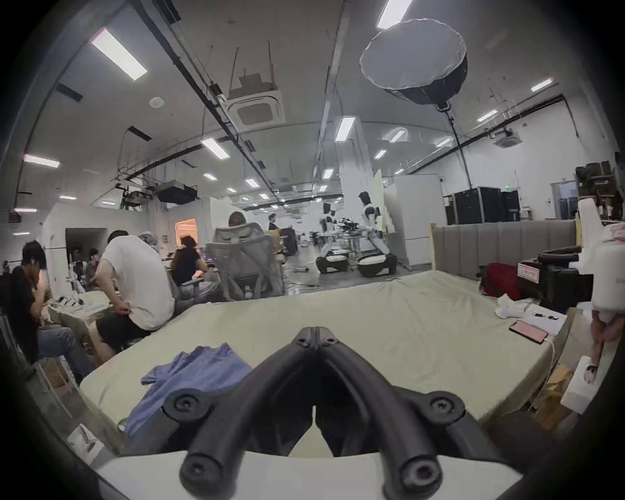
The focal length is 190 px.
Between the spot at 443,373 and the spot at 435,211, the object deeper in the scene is the spot at 435,211.
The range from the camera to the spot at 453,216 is 3.7 meters.
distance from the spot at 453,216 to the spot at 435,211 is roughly 1.4 meters
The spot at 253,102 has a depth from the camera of 2.3 meters.
